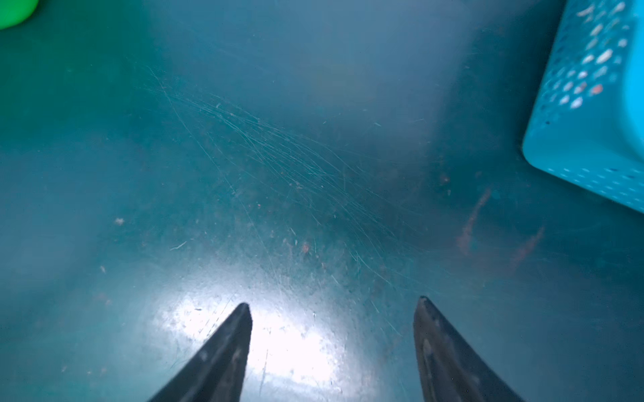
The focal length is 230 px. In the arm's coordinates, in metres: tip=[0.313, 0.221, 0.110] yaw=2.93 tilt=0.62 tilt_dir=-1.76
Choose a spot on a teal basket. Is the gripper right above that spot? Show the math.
Teal basket: at (584, 136)
Spot straight below the gripper: (323, 270)
Offset right in the image ~ 0.154 m
Offset up in the image ~ 0.083 m
Image right, in the arm's axes = (cos(yaw), sin(yaw)) = (cos(2.93), sin(2.93)) = (-0.978, 0.210)
Image up, in the arm's axes = (-sin(yaw), cos(yaw)) = (-0.210, -0.978)
Move = offset right * image right + offset up * image up = 0.154 * (-0.978, 0.210) + 0.083 * (-0.210, -0.978) = (-0.168, -0.049) m
New position = tip + move = (0.313, 0.221) + (-0.168, -0.049) = (0.145, 0.172) m
Distance to move = sqrt((-0.168)**2 + (-0.049)**2) = 0.175 m
Lined up (within 0.02 m)? 0.175 >= 0.02, so no
